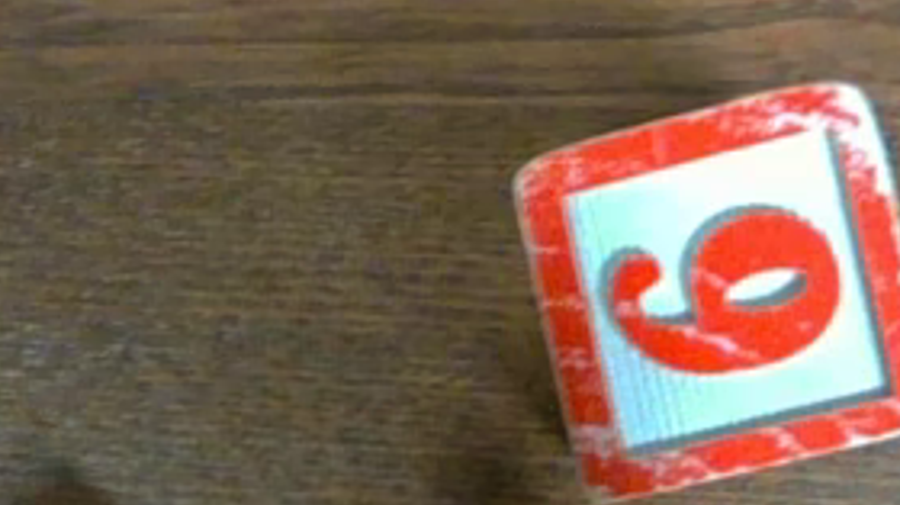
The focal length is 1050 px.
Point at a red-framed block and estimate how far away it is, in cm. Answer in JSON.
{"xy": [715, 223], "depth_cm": 8.6}
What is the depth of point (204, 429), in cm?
12.3
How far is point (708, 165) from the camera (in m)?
0.085
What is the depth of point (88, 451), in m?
0.125
